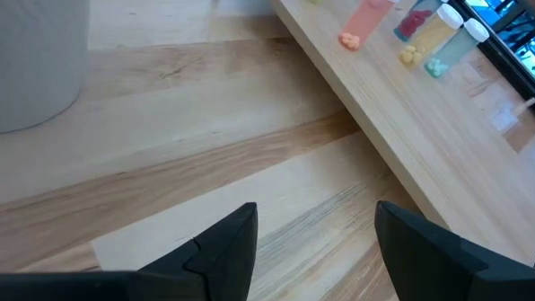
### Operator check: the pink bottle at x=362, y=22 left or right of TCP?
right

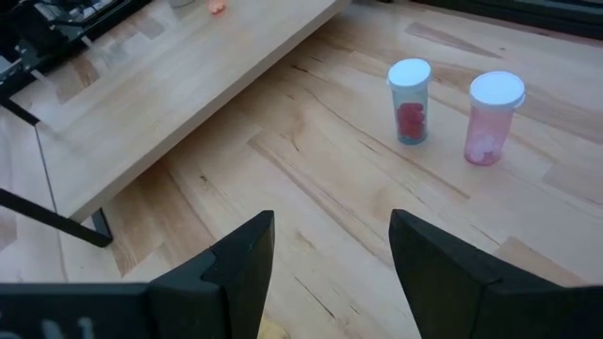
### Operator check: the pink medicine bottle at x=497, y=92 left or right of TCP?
right

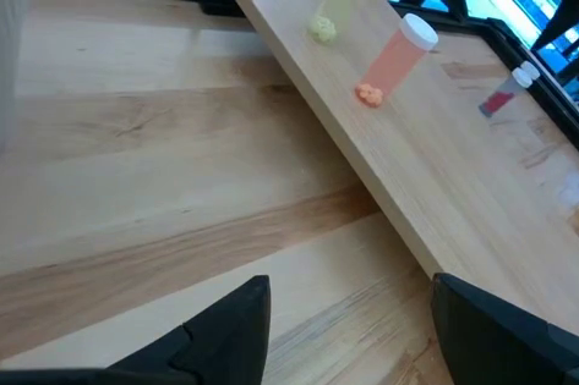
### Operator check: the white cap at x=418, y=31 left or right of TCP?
right

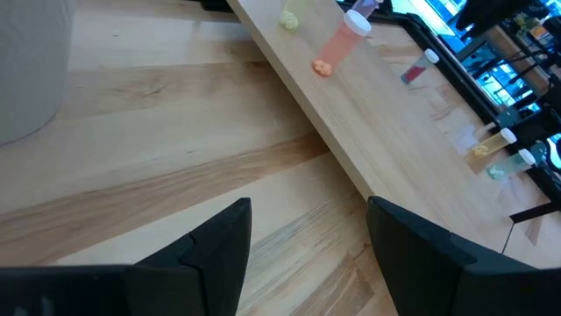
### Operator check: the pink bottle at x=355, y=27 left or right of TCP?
right

